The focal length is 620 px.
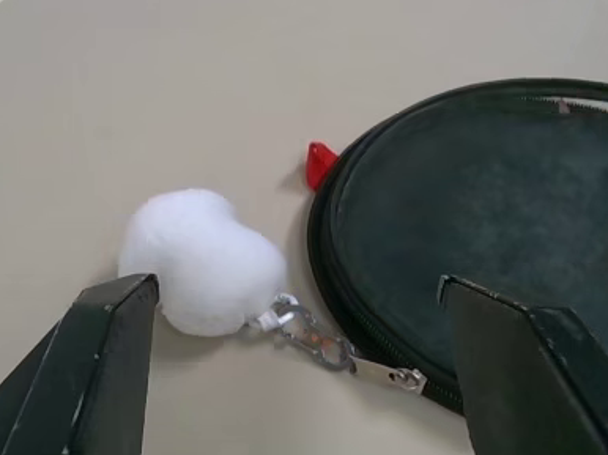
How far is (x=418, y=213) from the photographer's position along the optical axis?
231mm

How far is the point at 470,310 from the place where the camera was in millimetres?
96

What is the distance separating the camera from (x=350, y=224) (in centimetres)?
22.8

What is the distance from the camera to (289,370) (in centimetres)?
19.6

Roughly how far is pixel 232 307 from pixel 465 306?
0.356 ft

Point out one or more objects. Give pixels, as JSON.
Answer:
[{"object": "white fluffy ball", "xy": [203, 258]}]

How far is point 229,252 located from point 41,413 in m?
0.132

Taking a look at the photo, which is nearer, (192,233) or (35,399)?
(35,399)

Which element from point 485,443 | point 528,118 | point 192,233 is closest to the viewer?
point 485,443

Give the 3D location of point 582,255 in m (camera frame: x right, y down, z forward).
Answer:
(0.094, 0.010, 0.219)

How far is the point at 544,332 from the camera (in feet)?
0.249

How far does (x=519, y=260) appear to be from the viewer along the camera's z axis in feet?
0.713

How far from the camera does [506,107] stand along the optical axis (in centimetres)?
27.1

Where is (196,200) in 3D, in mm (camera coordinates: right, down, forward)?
(-35, -9, 199)

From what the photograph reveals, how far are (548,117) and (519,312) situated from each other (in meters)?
0.208

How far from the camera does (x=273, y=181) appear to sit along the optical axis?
257 millimetres

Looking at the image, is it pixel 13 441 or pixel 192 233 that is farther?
pixel 192 233
